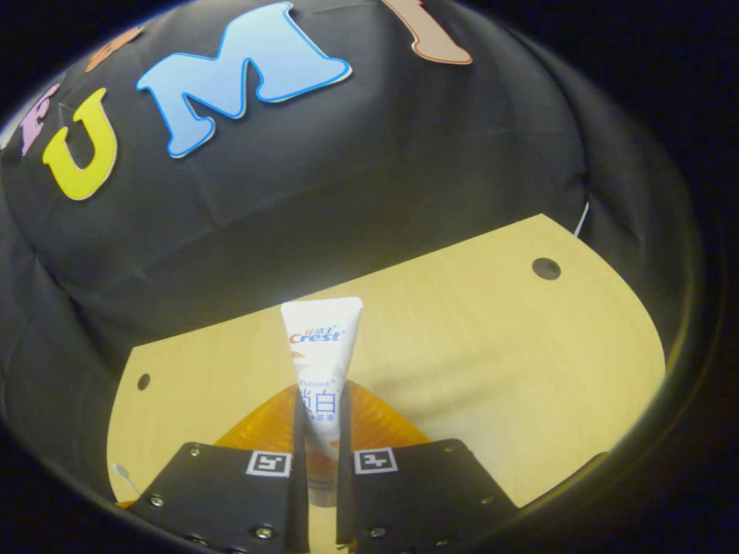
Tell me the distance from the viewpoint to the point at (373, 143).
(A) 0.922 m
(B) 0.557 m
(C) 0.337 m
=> C
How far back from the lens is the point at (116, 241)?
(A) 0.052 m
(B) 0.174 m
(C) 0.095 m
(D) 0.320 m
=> D
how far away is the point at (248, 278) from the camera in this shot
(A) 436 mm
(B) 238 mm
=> A
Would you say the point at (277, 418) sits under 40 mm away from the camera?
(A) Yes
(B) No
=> B
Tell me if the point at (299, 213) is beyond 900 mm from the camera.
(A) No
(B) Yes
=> A
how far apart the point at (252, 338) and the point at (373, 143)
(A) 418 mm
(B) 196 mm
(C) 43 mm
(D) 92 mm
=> A
